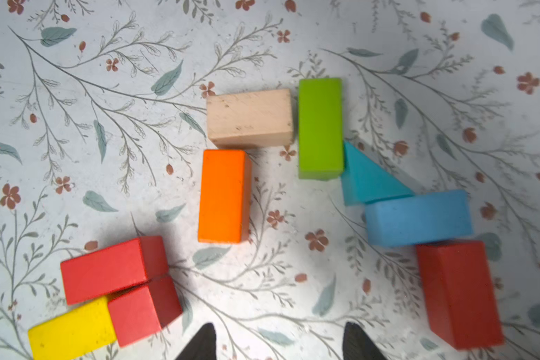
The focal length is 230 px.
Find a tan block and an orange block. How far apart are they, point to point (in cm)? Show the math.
Tan block: pixel (249, 117), depth: about 16.1 cm
Orange block: pixel (225, 195), depth: about 15.6 cm
Difference across the image: about 5.2 cm
Depth difference = 16.1 - 15.6 = 0.5 cm
Distance = sqrt(difference across the image^2 + depth difference^2) = sqrt(5.2^2 + 0.5^2) = 5.2 cm
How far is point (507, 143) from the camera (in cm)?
18.0
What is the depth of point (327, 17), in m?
0.196
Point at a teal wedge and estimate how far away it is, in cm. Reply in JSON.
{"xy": [367, 180], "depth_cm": 15.3}
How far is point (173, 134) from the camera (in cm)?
19.2
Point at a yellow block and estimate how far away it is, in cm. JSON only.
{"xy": [71, 332], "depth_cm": 15.3}
